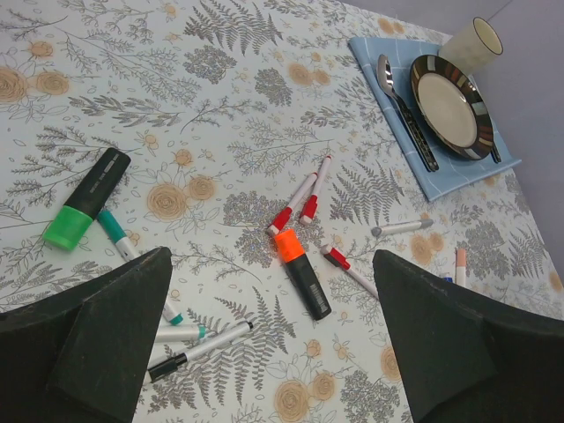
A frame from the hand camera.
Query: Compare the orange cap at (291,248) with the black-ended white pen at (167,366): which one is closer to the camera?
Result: black-ended white pen
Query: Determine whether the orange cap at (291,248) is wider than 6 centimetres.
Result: No.
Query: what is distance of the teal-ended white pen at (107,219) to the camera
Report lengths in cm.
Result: 31.2
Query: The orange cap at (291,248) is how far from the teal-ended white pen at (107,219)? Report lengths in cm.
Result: 18.7
